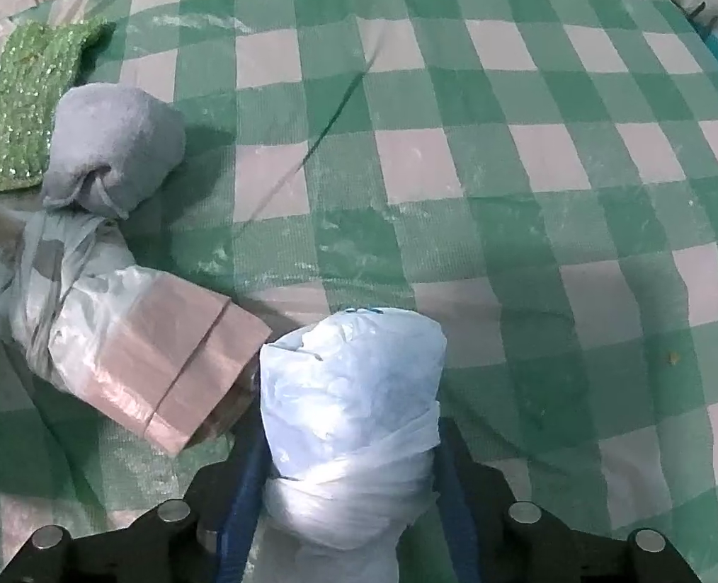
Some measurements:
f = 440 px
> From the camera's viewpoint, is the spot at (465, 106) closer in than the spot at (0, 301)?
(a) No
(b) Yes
a
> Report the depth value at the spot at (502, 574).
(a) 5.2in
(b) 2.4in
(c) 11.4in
b
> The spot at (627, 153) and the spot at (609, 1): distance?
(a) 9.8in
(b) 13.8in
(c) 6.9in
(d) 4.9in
d
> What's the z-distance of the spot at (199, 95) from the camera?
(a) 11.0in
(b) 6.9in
b
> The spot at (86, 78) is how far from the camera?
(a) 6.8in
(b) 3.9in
a
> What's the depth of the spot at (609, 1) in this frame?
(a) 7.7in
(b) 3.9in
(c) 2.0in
a
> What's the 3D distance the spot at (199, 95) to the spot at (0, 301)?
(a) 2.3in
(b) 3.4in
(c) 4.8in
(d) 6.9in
c
